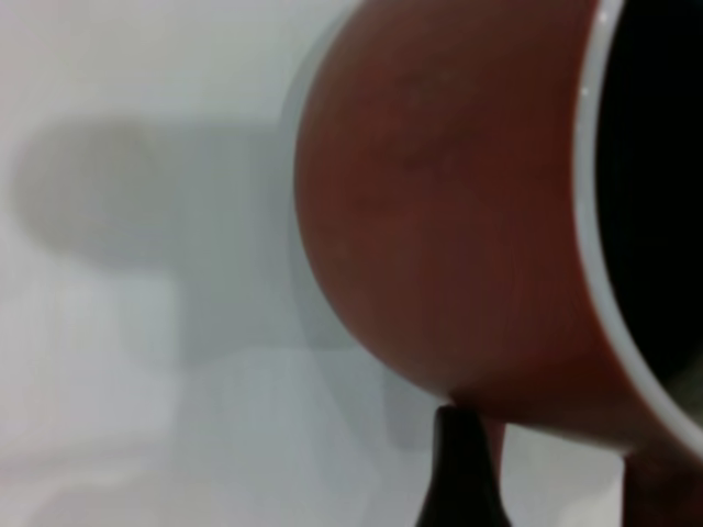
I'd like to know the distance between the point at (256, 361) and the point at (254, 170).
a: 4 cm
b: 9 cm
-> a
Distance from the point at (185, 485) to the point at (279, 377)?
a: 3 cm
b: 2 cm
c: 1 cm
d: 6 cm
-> a
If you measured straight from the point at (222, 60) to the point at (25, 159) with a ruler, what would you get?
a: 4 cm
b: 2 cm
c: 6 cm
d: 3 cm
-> a
